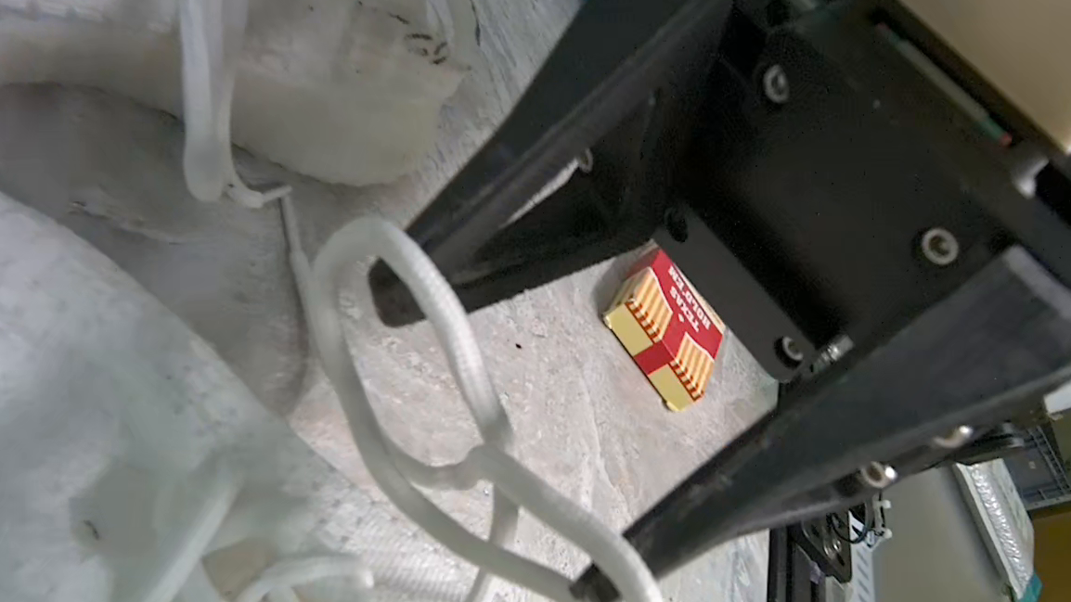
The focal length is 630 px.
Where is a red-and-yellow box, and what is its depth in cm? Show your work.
Pixel: (661, 315)
Opposite edges: (626, 280), (708, 381)
Size in the image = sqrt((708 - 626)^2 + (381 - 280)^2) = 130 px
Real size: about 7.1 cm
Distance from the camera = focal length * real size / size in the image = 630 * 7.1 / 130 = 34.4 cm
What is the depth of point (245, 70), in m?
0.166
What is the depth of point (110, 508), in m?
0.120
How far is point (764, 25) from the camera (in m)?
0.123
